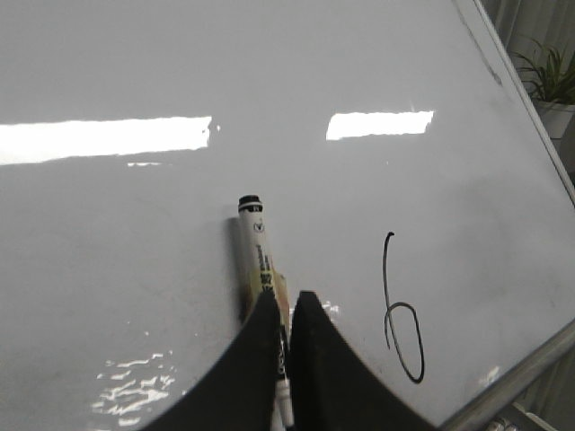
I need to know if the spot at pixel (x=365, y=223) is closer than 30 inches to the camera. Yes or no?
Yes.
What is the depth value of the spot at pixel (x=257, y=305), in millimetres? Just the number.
102
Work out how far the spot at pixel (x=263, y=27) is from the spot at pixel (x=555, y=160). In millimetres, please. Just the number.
453
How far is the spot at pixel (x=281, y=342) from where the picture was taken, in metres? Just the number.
0.090
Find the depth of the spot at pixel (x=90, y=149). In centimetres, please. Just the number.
25.2
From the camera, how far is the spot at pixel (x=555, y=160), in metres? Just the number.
0.601
